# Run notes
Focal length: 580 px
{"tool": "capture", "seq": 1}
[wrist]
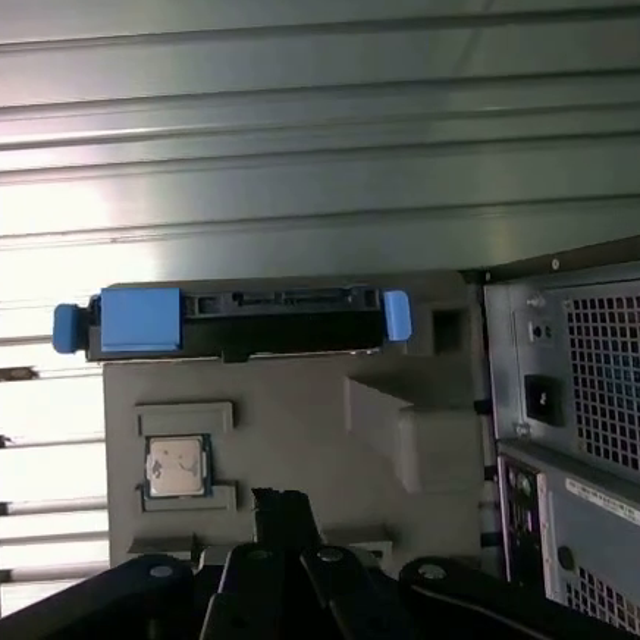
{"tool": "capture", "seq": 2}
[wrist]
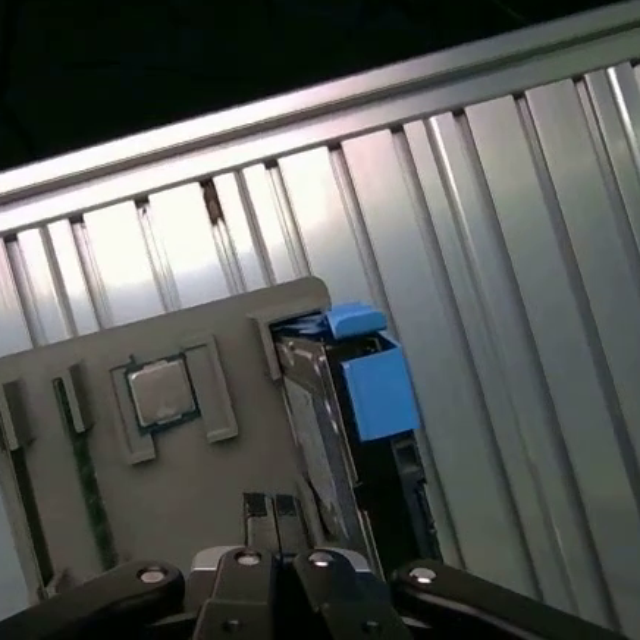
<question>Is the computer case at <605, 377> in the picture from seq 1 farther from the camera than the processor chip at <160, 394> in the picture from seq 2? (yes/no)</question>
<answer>no</answer>
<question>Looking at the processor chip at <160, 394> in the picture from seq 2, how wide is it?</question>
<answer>31 millimetres</answer>
